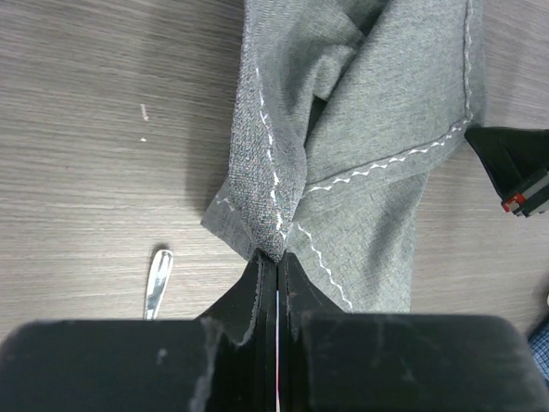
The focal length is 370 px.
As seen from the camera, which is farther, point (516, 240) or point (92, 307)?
point (516, 240)

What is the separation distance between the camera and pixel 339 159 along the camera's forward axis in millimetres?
294

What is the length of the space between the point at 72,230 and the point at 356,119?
220 mm

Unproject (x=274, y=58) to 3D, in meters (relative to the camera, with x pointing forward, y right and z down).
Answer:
(0.245, 0.000, -0.099)

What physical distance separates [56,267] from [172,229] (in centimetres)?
8.0

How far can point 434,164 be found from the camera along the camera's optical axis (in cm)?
33.9

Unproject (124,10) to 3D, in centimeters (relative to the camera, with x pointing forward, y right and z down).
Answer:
(22.1, -9.0, -11.7)

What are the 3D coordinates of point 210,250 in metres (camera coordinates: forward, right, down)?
(0.288, -0.051, 0.035)

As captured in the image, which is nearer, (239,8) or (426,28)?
(239,8)

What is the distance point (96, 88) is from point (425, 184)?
0.288 m

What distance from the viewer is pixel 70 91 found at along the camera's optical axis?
0.728ft

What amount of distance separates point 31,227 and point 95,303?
0.228ft

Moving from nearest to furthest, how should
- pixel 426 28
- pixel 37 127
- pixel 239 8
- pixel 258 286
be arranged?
pixel 258 286, pixel 37 127, pixel 239 8, pixel 426 28

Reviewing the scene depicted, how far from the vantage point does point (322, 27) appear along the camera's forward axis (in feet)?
0.856

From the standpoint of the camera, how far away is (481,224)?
409 millimetres

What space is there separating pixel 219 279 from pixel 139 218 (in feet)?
0.269

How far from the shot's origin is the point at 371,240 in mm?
342

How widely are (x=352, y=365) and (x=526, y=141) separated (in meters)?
0.346

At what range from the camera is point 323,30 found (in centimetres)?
26.1

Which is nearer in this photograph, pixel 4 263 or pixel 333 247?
pixel 4 263

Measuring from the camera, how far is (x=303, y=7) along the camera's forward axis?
25.1cm

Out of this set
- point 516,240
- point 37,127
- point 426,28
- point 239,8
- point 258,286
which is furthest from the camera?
point 516,240

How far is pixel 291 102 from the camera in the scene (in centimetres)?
25.9
